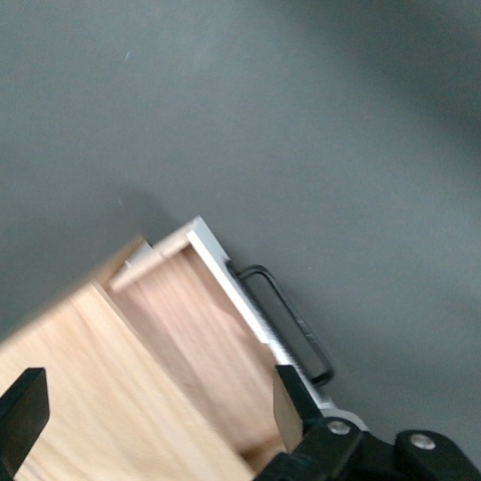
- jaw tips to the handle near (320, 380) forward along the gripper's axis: 27cm
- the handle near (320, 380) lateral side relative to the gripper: right
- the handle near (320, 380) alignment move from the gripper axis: 16cm right, then 12cm down
